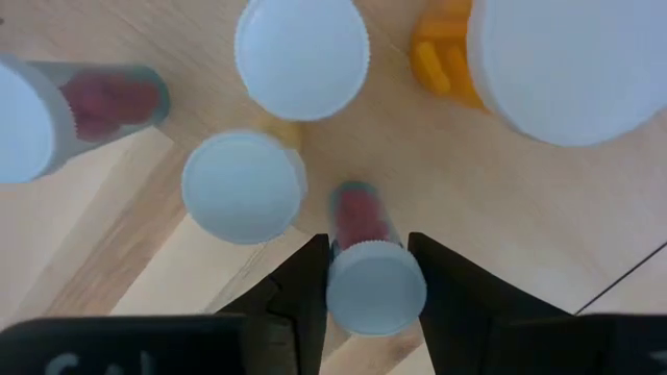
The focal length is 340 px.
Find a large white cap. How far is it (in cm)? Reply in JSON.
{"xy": [244, 175], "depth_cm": 7.3}
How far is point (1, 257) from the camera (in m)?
0.192
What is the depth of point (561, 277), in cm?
16.3
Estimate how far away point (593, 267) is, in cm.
16.2
